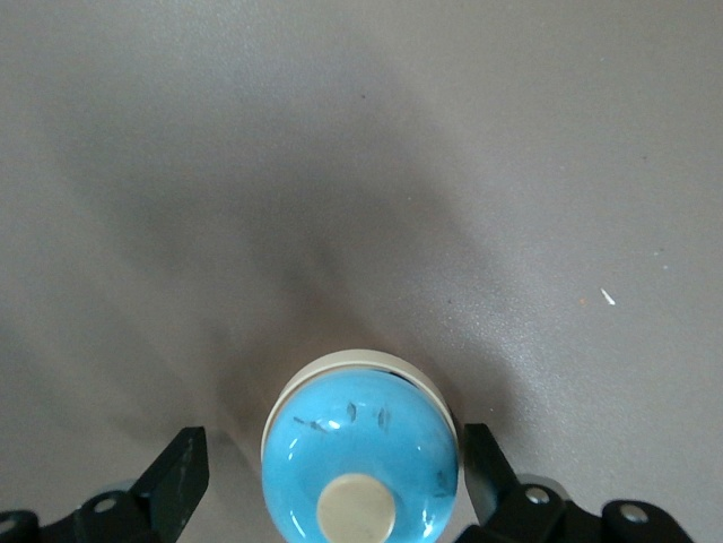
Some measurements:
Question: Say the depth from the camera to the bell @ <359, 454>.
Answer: 0.112 m

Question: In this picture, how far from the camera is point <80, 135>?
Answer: 0.146 m

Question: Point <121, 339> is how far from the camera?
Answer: 0.150 m

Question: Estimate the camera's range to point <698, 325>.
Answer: 0.143 m

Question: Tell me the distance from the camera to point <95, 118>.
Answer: 0.145 m

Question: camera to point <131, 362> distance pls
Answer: 0.150 m

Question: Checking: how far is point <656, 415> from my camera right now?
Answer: 0.145 m

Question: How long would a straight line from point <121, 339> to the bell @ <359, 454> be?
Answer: 0.094 m

